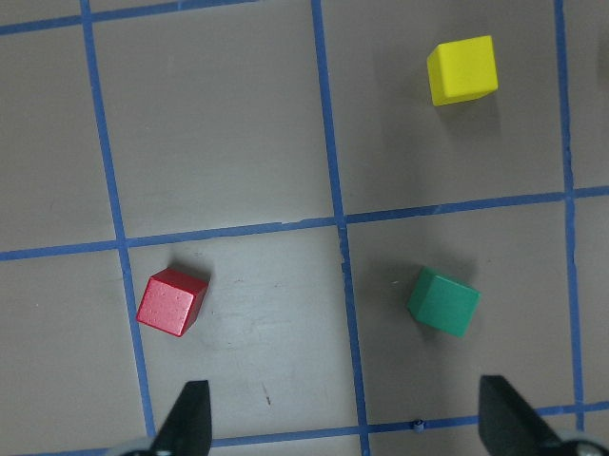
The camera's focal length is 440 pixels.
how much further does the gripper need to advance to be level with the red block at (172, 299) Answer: approximately 10.5 in
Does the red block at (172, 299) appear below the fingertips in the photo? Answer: no
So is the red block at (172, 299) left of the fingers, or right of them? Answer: left
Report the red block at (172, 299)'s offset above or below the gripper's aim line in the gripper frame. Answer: 1.6 in down
